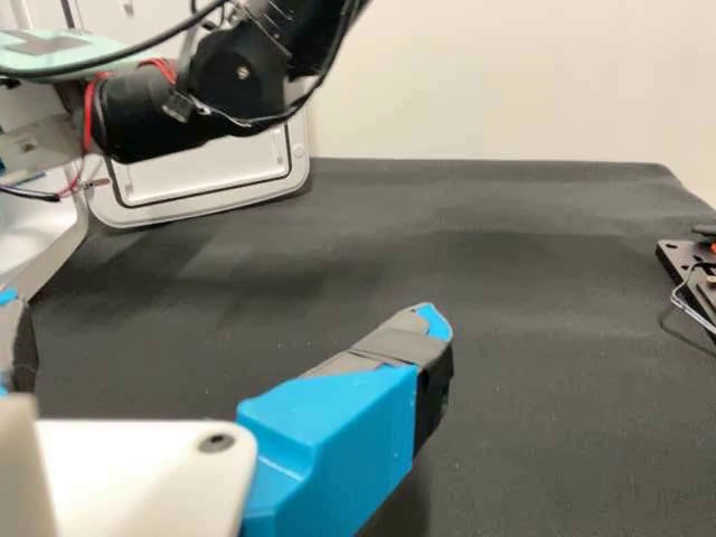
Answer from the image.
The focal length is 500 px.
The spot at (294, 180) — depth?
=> 65 cm
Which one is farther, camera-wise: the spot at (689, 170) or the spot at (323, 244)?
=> the spot at (689, 170)
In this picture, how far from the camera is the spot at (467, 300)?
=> 41 cm
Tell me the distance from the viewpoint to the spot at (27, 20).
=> 44 cm
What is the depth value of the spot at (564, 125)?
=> 71 cm
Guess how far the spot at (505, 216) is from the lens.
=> 57 cm
